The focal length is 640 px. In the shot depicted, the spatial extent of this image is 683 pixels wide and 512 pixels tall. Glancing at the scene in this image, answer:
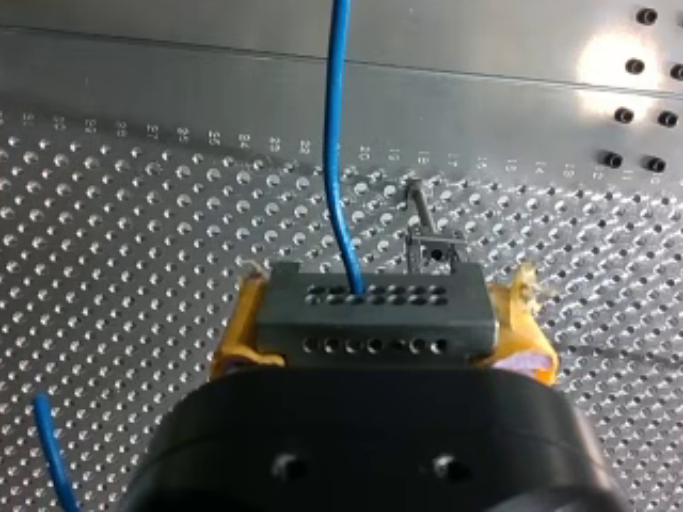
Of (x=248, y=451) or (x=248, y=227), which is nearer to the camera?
(x=248, y=451)

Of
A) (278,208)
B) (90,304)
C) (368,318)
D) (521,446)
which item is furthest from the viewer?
(90,304)

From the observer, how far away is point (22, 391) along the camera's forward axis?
20.00 inches

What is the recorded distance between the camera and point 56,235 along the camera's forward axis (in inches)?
18.11

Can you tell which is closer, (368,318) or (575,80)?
(368,318)

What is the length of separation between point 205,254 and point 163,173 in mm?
63

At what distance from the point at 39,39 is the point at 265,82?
14.2cm

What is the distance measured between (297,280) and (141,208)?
35.1 centimetres

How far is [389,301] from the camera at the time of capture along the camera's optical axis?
0.12 metres

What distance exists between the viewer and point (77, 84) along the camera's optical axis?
422 mm

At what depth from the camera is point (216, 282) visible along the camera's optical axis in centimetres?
47.2

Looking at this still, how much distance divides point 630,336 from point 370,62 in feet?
0.92

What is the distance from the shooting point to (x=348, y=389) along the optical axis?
8.5cm

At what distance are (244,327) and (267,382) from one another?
0.04 meters

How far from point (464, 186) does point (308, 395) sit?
0.37m

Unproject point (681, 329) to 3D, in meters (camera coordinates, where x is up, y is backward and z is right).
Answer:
(-0.056, -0.471, 0.257)

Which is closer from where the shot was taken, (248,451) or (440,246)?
(248,451)

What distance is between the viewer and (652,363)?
0.48 m

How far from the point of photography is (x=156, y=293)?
0.47 metres

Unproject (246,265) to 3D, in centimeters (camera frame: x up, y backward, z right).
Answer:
(-0.7, -46.4, -6.8)

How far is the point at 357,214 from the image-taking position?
449mm

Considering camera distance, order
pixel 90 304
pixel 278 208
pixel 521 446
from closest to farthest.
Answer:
1. pixel 521 446
2. pixel 278 208
3. pixel 90 304

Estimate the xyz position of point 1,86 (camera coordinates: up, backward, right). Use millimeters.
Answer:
(109, -424, -218)
